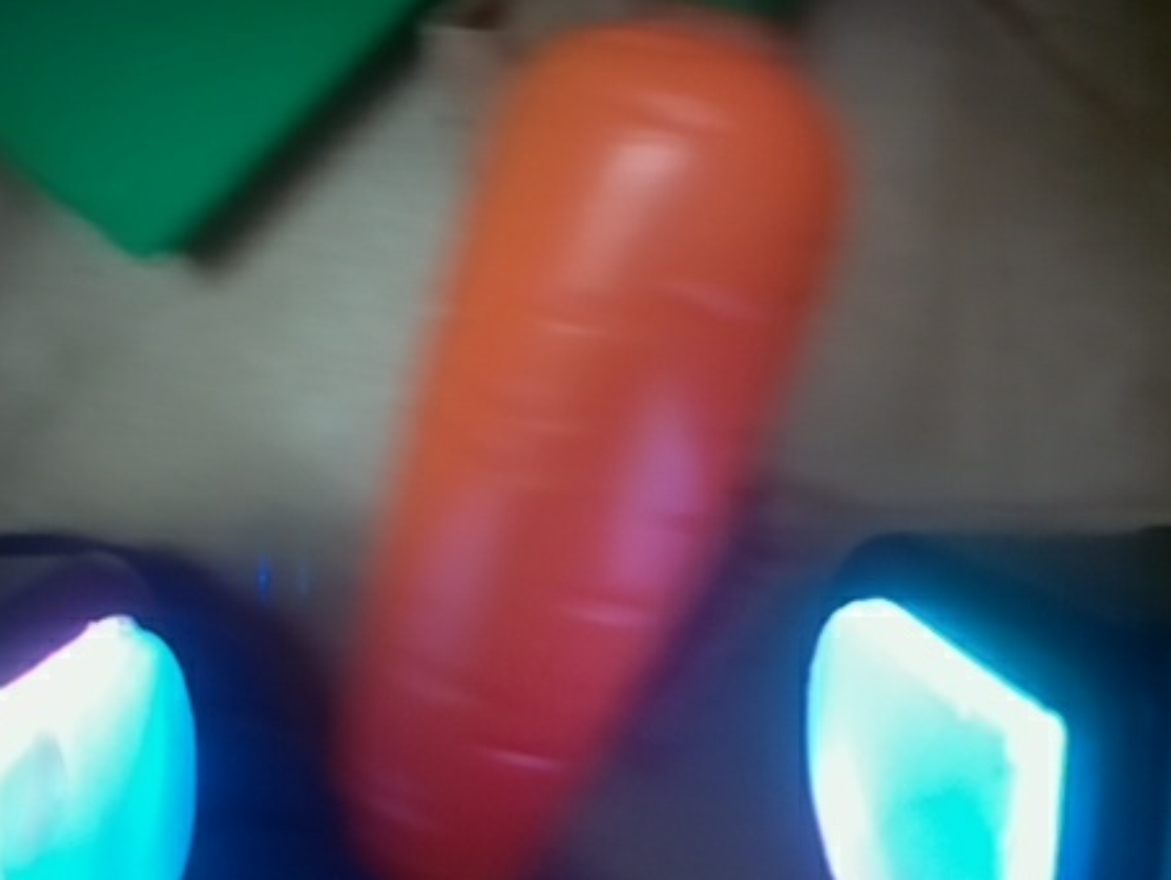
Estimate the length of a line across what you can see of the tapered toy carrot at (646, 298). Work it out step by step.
Real size ≈ 2.8 cm
Edges: (461, 237), (797, 349)
Size in pixels = √((797 - 461)² + (349 - 237)²) = 354 px
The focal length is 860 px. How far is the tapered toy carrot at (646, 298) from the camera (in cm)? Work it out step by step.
Distance = focal length × real size / size in pixels = 860 × 2.8 / 354 = 6.8 cm
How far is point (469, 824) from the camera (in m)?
0.065
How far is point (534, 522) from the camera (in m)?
0.064
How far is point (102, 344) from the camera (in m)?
0.088
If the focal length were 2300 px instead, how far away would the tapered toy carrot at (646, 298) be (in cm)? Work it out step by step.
Distance = focal length × real size / size in pixels = 2300 × 2.8 / 354 = 18.2 cm
